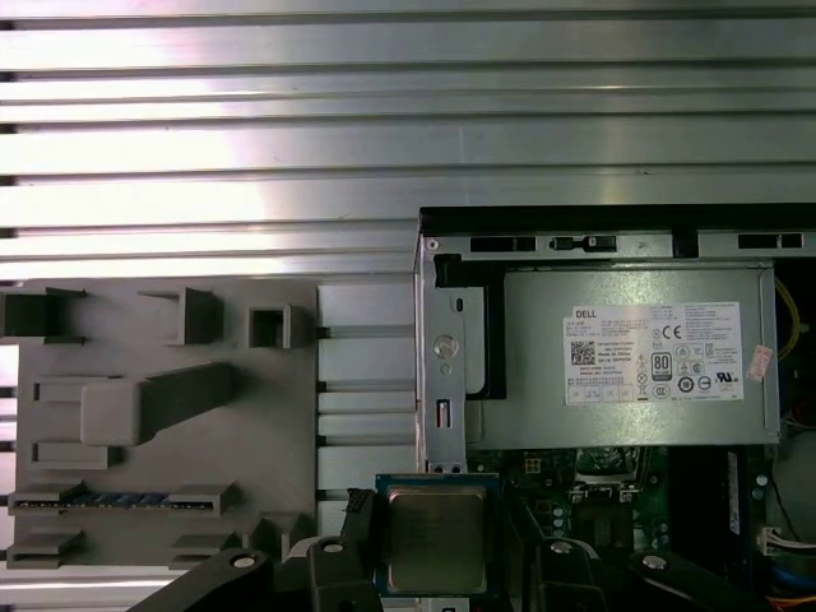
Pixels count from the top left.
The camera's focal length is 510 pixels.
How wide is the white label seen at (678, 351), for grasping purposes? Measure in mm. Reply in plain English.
A gripper closing on the white label seen at (678, 351) needs an opening of about 41 millimetres.
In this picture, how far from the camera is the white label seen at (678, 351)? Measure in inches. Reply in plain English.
The estimated depth of the white label seen at (678, 351) from the camera is 8.5 inches.
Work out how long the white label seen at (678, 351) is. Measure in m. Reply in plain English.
End to end, the white label seen at (678, 351) spans about 0.077 metres.
